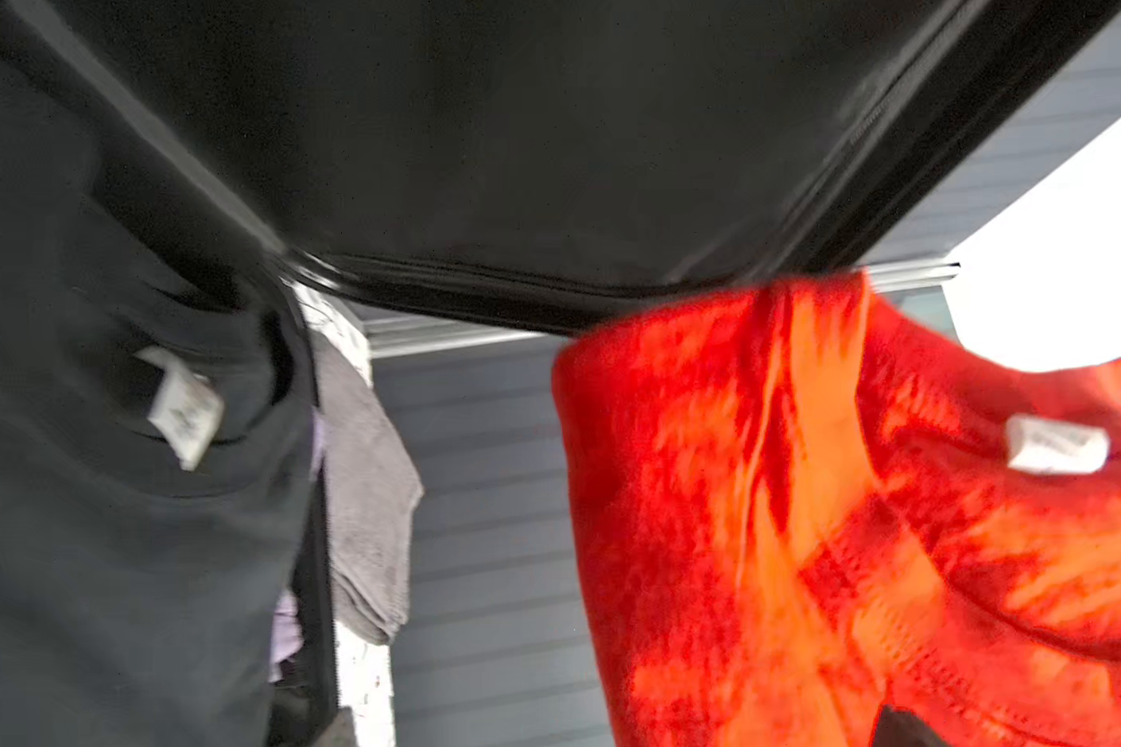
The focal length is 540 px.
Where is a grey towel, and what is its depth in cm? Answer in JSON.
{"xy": [370, 471], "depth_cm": 60.6}
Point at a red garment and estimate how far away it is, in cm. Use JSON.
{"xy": [827, 564], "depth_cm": 14.0}
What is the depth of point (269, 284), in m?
0.326
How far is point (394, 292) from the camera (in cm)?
37.2
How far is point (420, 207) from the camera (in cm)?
28.3
